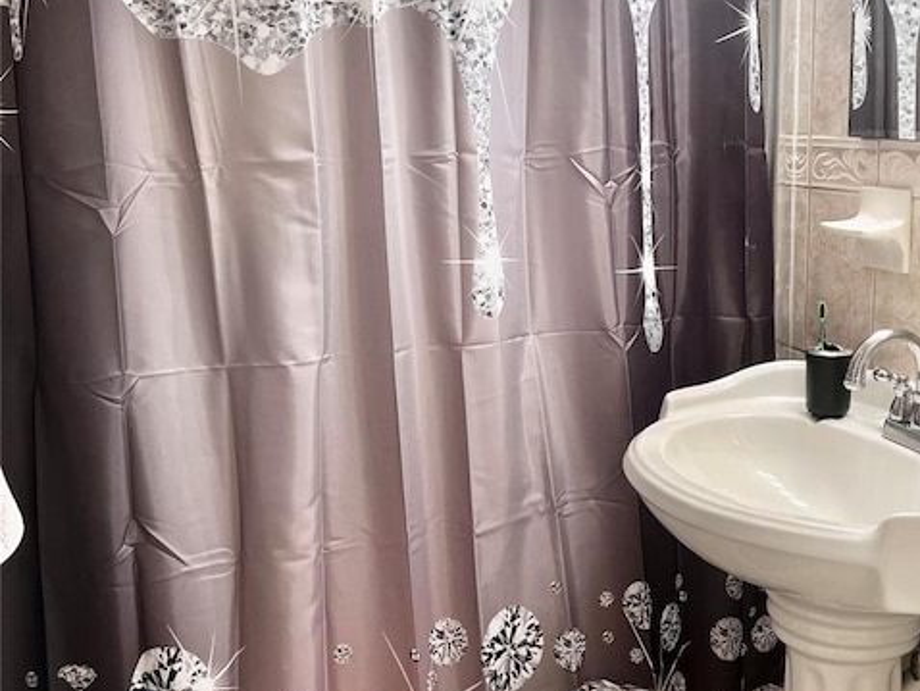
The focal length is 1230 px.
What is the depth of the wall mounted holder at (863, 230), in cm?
190.5
